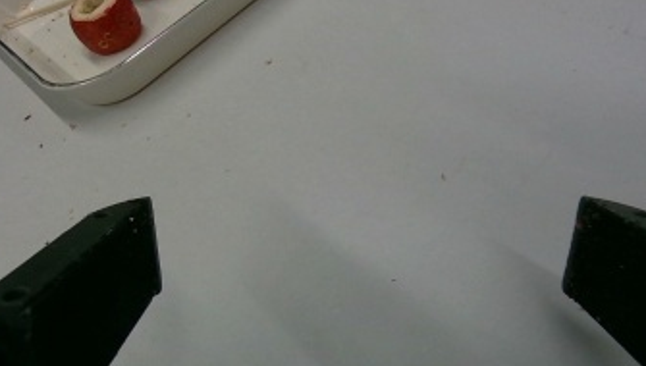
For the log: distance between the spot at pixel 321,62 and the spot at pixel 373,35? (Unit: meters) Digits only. 0.025
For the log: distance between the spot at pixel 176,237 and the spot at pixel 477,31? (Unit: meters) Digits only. 0.135
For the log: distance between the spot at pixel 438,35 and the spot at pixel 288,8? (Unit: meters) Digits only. 0.073
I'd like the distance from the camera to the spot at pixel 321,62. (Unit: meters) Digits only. 0.171
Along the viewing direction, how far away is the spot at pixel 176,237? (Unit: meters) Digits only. 0.138
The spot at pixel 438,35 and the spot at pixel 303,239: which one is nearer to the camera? spot at pixel 303,239
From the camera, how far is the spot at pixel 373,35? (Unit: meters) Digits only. 0.174
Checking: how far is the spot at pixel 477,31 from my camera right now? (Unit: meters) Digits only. 0.162
